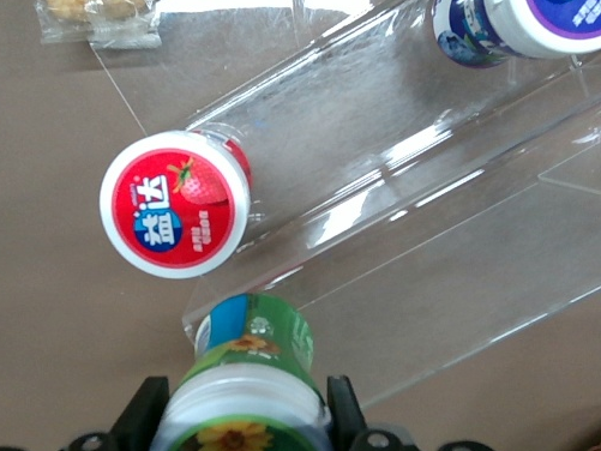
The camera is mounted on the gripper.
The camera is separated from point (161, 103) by 32.5 cm.
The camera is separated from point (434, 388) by 38.4 cm.
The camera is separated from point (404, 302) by 20.9 cm.
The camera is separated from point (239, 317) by 17.5 cm.
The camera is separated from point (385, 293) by 20.8 cm.
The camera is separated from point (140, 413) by 11.9 cm.
